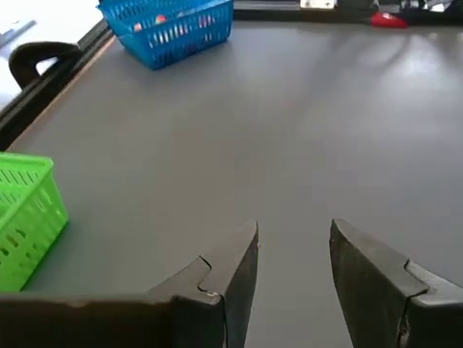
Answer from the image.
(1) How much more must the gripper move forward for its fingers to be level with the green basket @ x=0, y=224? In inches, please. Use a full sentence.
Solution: Ignoring sideways offset, the green basket @ x=0, y=224 is ahead of the fingertips along the gripper's axis by 2.5 inches.
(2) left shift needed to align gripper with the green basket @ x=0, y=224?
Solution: yep
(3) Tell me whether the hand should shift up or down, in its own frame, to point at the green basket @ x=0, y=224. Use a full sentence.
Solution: In the tool frame, the vertical direction toward the green basket @ x=0, y=224 is down.
